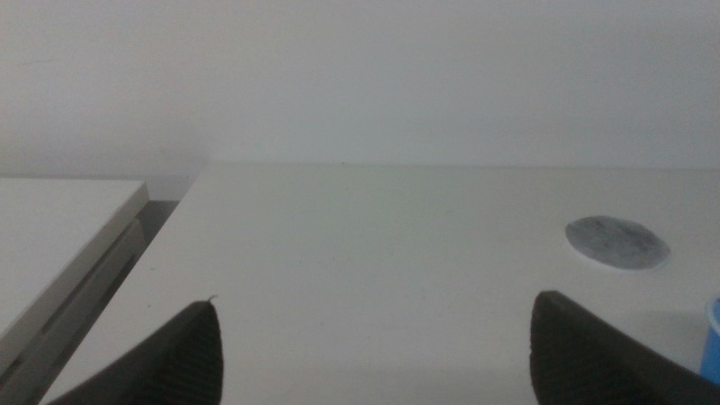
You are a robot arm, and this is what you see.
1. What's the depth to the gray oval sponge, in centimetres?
roughly 47.7 cm
